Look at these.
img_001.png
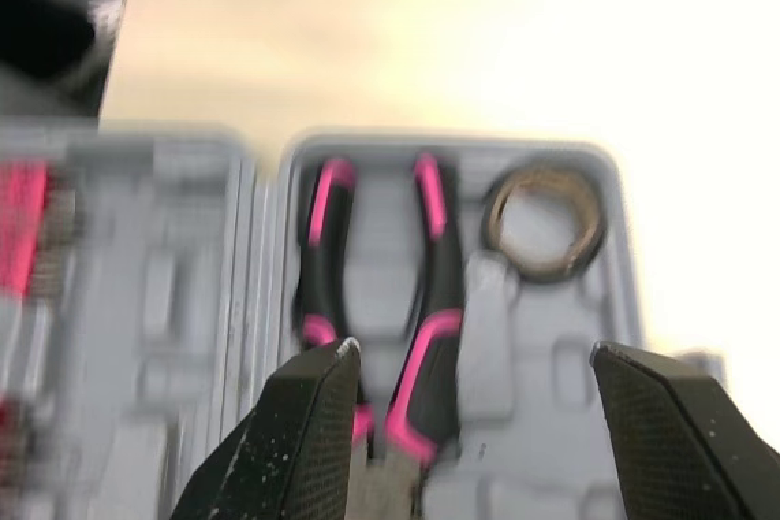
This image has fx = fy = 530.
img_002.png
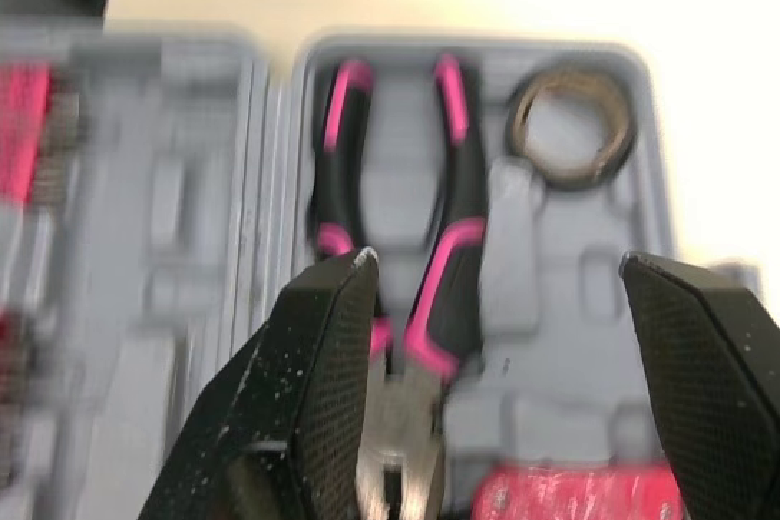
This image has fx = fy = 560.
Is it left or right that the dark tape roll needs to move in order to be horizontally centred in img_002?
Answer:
Left
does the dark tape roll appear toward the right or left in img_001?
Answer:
Right
